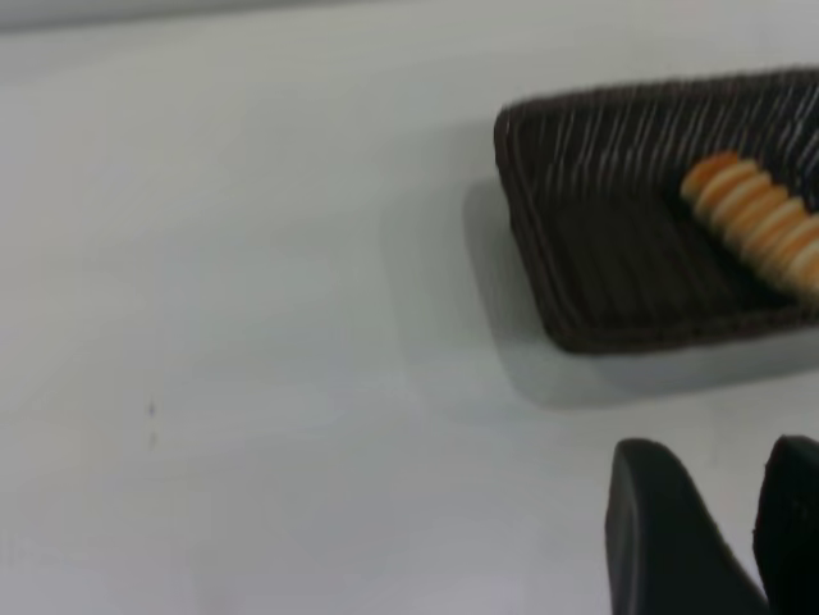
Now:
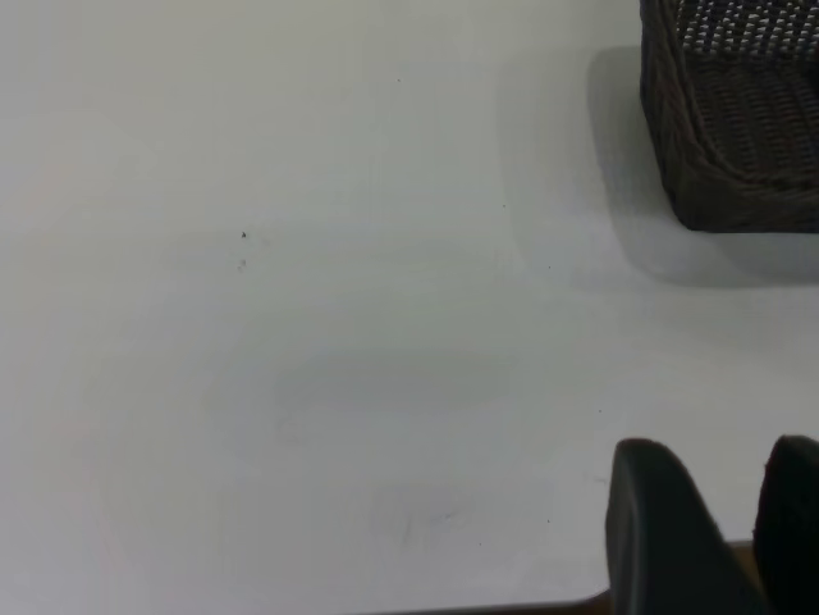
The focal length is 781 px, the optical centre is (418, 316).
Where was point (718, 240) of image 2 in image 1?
[591, 363]
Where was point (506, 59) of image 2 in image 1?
[388, 199]
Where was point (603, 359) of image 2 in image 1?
[497, 491]
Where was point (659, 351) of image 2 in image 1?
[546, 478]
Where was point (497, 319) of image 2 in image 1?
[398, 462]
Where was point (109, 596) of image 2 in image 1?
out of view
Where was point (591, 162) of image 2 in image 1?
[473, 296]
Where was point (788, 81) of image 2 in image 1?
[643, 202]
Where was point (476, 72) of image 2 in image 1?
[362, 214]
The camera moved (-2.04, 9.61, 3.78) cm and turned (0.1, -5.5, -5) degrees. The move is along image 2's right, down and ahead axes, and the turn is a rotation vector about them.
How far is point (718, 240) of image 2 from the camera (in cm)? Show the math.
In image 1: (591, 363)
Lens distortion: small
With the camera's turn undone = (591, 363) rotated by (-0.1, 5.5, 5) degrees = (667, 384)
Disparity in y = 384 − 240 = 144 px
Pixels from centre = 384 − 316 = 68 px
Depth = (focal length × move down − pixels from centre × move ahead) ÷ disparity = (781 × 9.61 − 68 × 3.78) ÷ 144 = (7505.41 − 257.04) ÷ 144 = 7248.37 ÷ 144 = 50.3 cm
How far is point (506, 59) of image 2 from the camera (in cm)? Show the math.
In image 1: (388, 199)
Lens distortion: small
With the camera's turn undone = (388, 199) rotated by (-0.1, 5.5, 5) degrees = (473, 201)
Disparity in y = 201 − 59 = 142 px
Pixels from centre = 201 − 316 = -115 px
Depth = (focal length × move down − pixels from centre × move ahead) ÷ disparity = (781 × 9.61 − (-115) × 3.78) ÷ 142 = (7505.41 − (-434.7)) ÷ 142 = 7940.11 ÷ 142 = 55.9 cm
